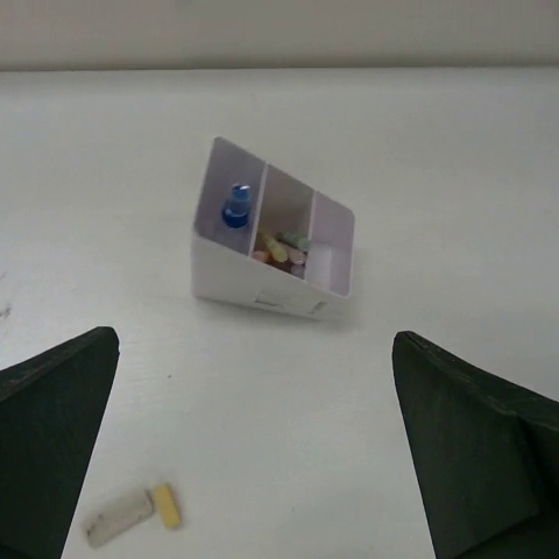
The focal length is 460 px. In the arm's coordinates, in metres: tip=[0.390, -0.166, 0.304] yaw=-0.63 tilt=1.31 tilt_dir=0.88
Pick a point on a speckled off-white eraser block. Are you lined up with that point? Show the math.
Speckled off-white eraser block: at (127, 511)
Spot straight below the gripper: (198, 435)
Gap right in the picture ~ -0.053 m
Gap up in the picture ~ -0.062 m
Picture right, in the arm's axes = (cos(yaw), sin(yaw)) = (cos(-0.63), sin(-0.63)) = (0.808, -0.589)
Picture up, in the arm's axes = (-sin(yaw), cos(yaw)) = (0.589, 0.808)
Move = gap right * picture right + gap up * picture up = -0.053 * (0.808, -0.589) + (-0.062) * (0.589, 0.808) = (-0.079, -0.019) m
New position = tip + move = (0.390, -0.166) + (-0.079, -0.019) = (0.311, -0.185) m
Length of the move = sqrt((-0.079)**2 + (-0.019)**2) = 0.081 m
Lined up (within 0.02 m)? 0.081 >= 0.02, so no
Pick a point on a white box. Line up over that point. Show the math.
White box: at (288, 204)
Spot straight below the gripper: (198, 435)
Gap right in the picture ~ 0.067 m
Gap up in the picture ~ 0.205 m
Picture right, in the arm's axes = (cos(yaw), sin(yaw)) = (cos(-0.63), sin(-0.63)) = (0.808, -0.589)
Picture up, in the arm's axes = (-sin(yaw), cos(yaw)) = (0.589, 0.808)
Move = gap right * picture right + gap up * picture up = 0.067 * (0.808, -0.589) + 0.205 * (0.589, 0.808) = (0.175, 0.126) m
New position = tip + move = (0.390, -0.166) + (0.175, 0.126) = (0.565, -0.040) m
Length of the move = sqrt(0.175**2 + 0.126**2) = 0.216 m
Already lined up (within 0.02 m)? 0.216 >= 0.02, so no
